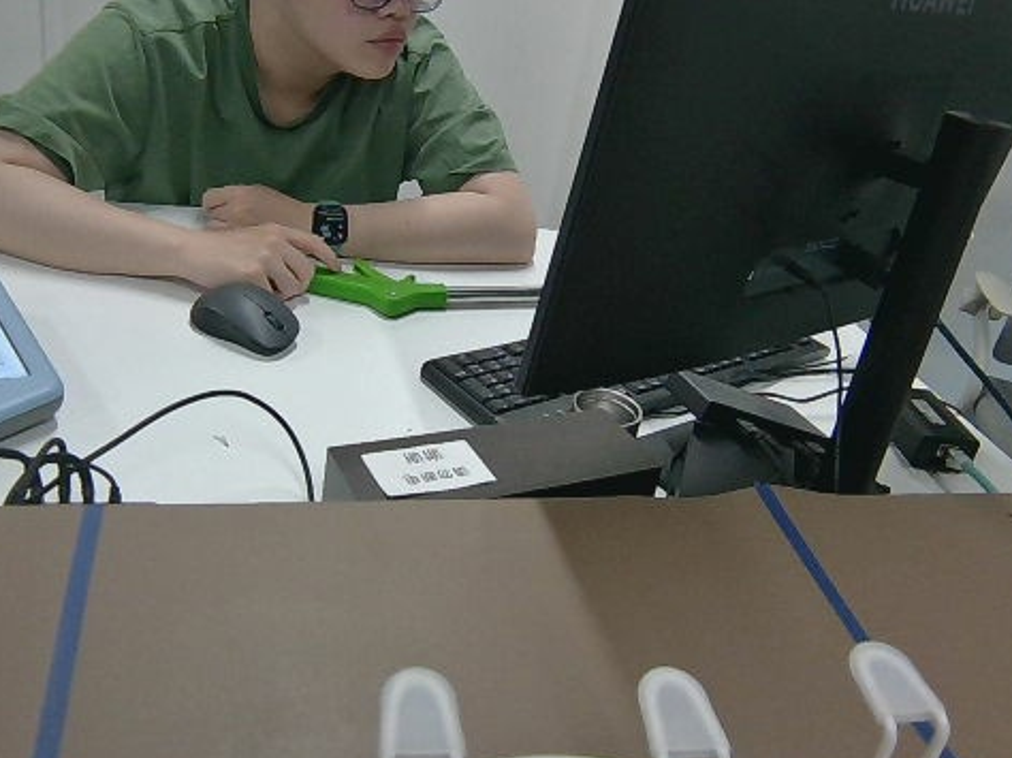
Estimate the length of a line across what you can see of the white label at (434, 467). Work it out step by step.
Actual span ≈ 7.5 cm
Opposite edges: (374, 477), (480, 461)
Span in pixels = √((480 - 374)² + (477 - 461)²) = 107 px
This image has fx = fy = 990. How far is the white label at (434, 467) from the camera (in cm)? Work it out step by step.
Distance = focal length · actual span / span in pixels = 990 · 7.5 / 107 = 69.4 cm
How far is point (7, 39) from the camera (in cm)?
213.3
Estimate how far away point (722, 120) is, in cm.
58.4
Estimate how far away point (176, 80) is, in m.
1.066
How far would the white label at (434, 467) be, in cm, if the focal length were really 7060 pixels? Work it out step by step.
Distance = focal length · actual span / span in pixels = 7060 · 7.5 / 107 = 494.9 cm
